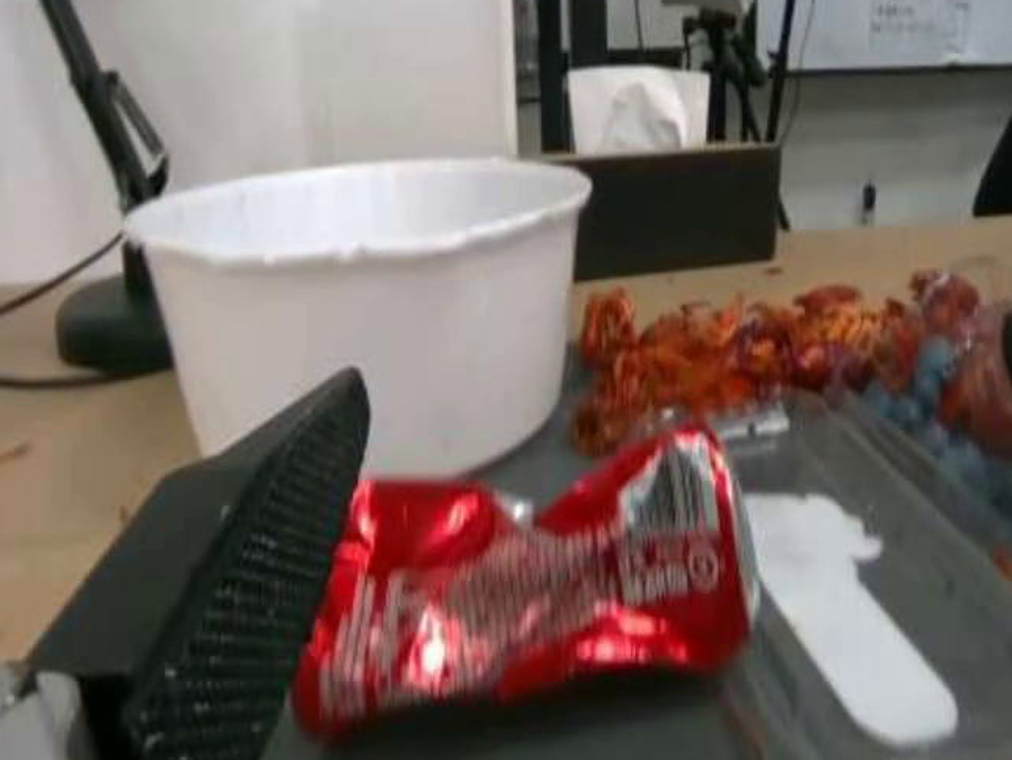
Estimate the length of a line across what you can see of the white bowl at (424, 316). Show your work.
Physical size: about 18.6 cm
Edge pixels: (163, 316), (568, 316)
Size in pixels = 568 - 163 = 405 px
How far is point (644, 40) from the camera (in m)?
2.549
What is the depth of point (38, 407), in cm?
44.7
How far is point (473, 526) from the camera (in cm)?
23.3
